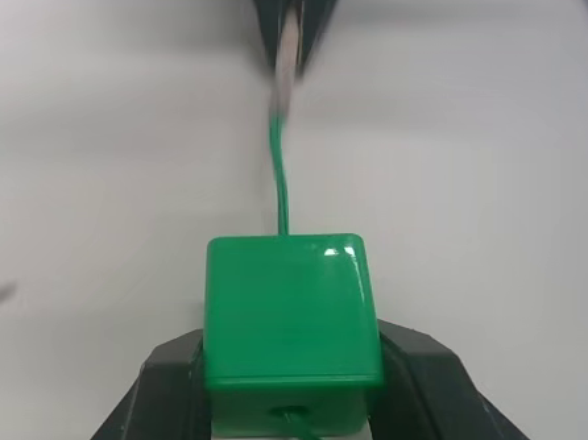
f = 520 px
Q: For my lab report, what is the width of the green block at pixel (290,323)? Use millimeters.
A: 27 millimeters
